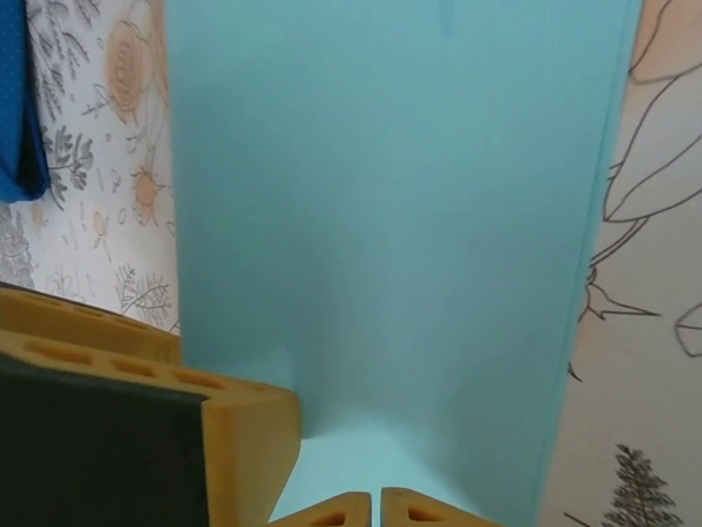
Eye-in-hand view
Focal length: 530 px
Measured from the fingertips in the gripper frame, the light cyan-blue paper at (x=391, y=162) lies 0.3 cm to the right, 5.5 cm up and 3.0 cm forward.
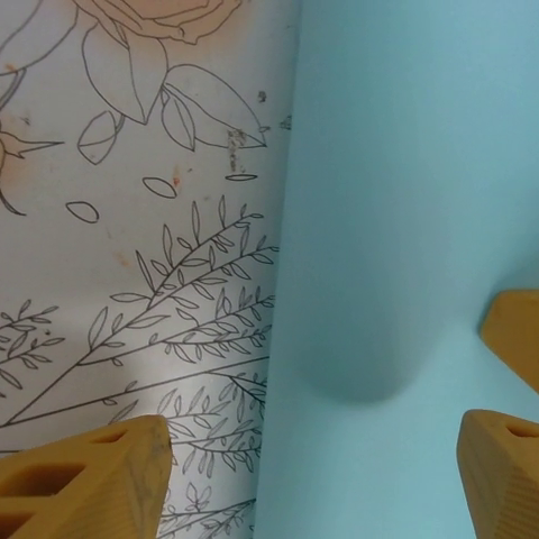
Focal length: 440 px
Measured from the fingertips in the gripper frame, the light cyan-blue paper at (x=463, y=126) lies 3.4 cm to the right, 5.8 cm up and 3.7 cm forward.
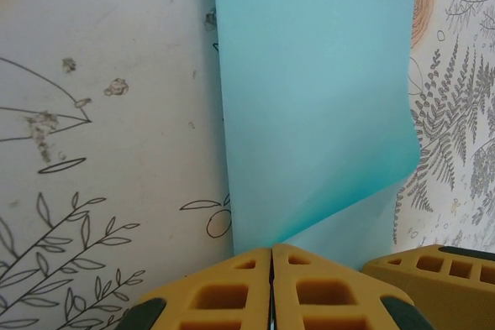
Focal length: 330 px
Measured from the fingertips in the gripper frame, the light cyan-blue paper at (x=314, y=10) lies 1.2 cm to the right, 6.4 cm up and 3.3 cm forward.
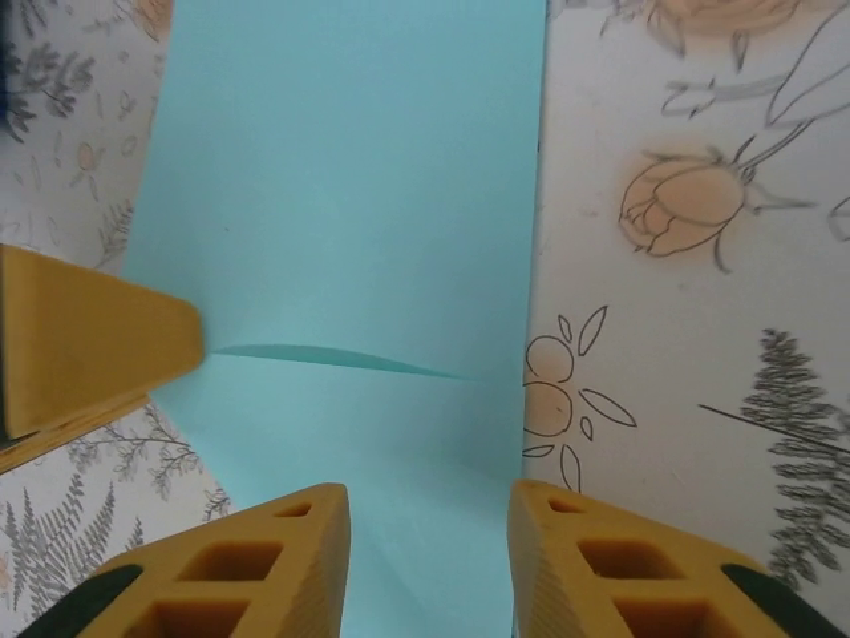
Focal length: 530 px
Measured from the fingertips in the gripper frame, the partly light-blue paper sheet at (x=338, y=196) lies 2.1 cm to the left, 4.3 cm up and 5.5 cm forward.
